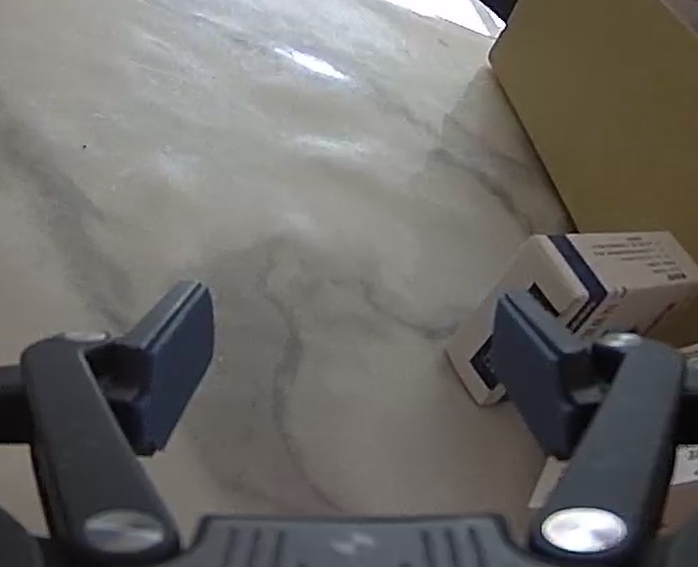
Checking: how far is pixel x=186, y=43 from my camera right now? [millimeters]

About 350mm.

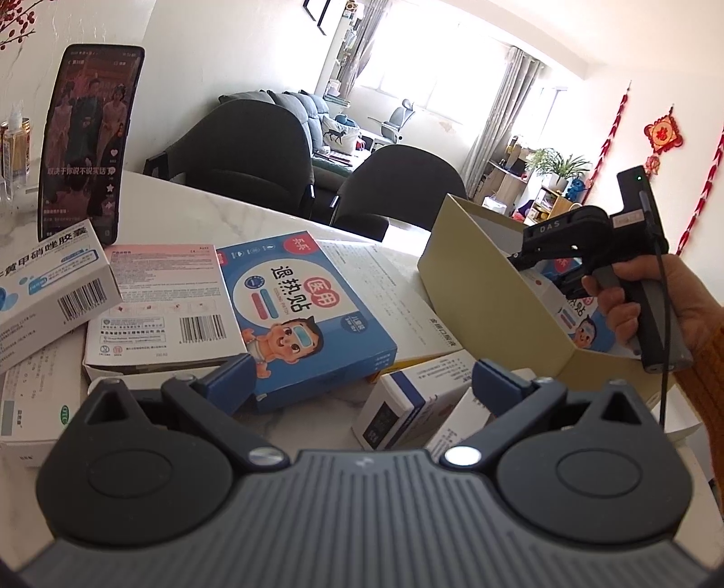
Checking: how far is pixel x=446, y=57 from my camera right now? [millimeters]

About 3816mm.

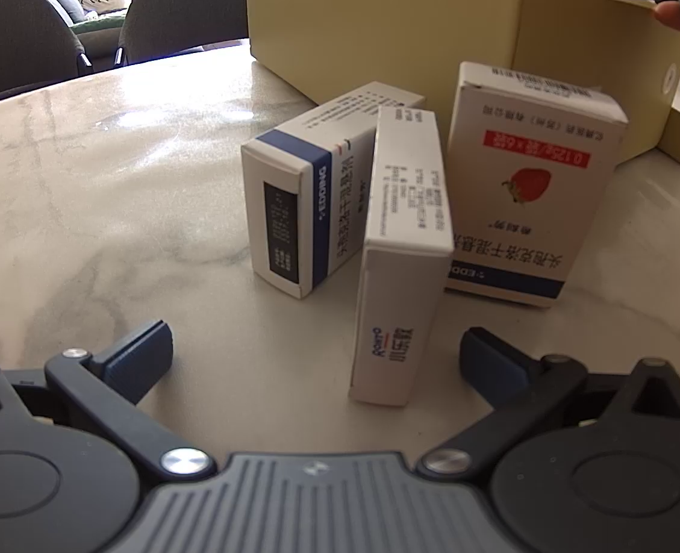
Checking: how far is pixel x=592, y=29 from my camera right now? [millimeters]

About 150mm.

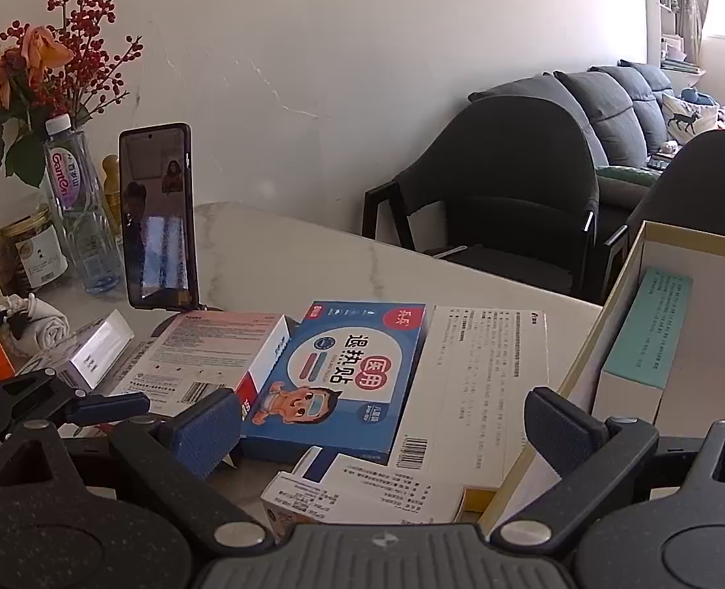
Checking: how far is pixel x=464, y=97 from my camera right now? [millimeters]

About 1315mm.

